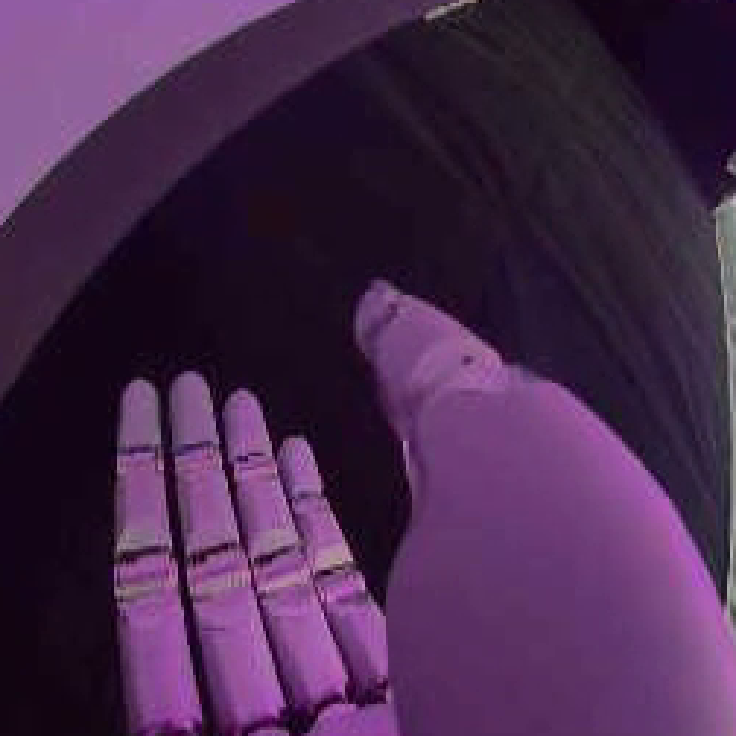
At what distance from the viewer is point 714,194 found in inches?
79.52

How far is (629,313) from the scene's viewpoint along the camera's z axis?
3.697ft

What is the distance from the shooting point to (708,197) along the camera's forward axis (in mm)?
2060

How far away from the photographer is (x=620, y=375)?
1.023 metres

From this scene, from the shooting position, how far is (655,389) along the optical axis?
109.9cm

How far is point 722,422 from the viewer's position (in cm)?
135.0

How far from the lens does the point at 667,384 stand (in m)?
1.147

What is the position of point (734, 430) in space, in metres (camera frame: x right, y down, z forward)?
(1.823, 0.158, 1.404)

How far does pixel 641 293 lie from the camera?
1203 mm

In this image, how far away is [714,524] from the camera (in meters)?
1.116
